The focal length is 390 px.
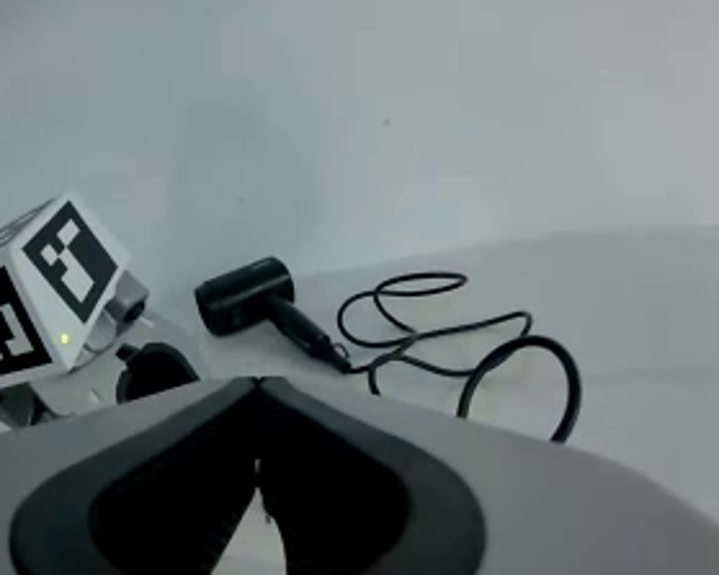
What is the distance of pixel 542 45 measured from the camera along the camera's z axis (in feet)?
1.72

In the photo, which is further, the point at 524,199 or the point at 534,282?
the point at 524,199

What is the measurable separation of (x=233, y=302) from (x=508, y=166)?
45.8 centimetres

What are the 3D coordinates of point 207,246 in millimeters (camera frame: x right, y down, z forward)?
(-237, -59, 579)

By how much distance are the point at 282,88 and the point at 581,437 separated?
525 millimetres

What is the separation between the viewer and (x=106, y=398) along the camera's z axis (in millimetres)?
191

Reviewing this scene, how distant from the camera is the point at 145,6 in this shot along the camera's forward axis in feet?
1.37

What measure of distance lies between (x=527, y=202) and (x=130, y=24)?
692mm

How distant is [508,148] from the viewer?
58.0 cm

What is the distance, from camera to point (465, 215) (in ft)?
2.01

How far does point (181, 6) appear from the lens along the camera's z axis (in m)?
0.43

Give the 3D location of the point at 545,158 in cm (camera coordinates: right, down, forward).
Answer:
(30.3, -19.0, 59.4)

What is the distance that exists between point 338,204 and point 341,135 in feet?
0.34

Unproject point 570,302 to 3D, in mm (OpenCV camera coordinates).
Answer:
(242, 25, 449)

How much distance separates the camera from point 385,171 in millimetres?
569

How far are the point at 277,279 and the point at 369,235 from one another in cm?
17.7

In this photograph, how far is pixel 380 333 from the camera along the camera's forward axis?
44.9 cm

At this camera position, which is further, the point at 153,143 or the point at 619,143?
the point at 619,143

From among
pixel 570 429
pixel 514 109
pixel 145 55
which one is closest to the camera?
pixel 570 429

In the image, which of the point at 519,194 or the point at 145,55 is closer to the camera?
the point at 145,55

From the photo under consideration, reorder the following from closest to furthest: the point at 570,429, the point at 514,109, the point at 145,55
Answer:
the point at 570,429 → the point at 145,55 → the point at 514,109

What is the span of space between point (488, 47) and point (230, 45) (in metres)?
0.39

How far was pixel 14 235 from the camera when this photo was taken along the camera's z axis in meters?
0.14
